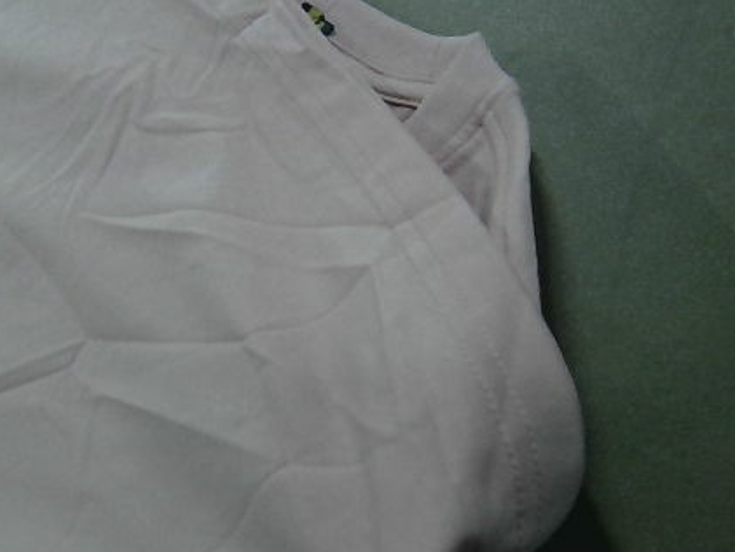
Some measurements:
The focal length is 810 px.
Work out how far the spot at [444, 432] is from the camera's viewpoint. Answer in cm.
About 17.8 centimeters from the camera.
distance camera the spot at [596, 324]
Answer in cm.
Roughly 21.6 centimeters from the viewpoint.
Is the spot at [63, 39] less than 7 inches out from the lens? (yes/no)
No.
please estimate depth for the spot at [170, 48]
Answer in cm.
Maybe 27.8 centimeters.
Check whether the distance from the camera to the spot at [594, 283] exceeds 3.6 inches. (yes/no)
Yes.
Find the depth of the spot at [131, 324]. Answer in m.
0.249 meters from the camera.
